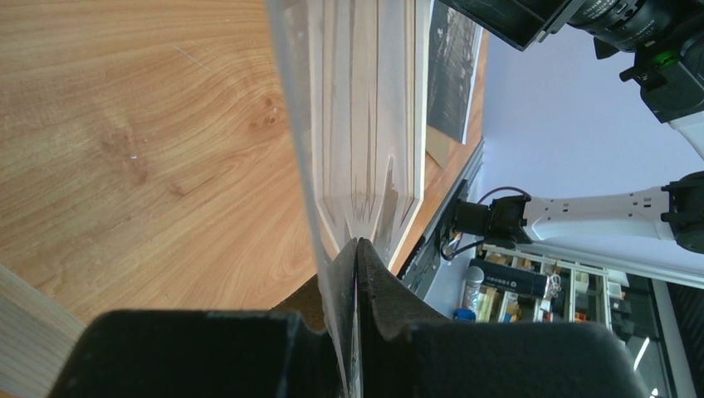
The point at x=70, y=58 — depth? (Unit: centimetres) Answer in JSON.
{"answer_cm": 12.6}

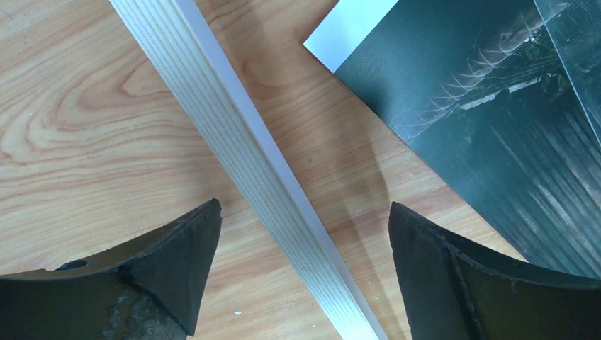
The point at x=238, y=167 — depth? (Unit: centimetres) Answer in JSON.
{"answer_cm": 12.7}

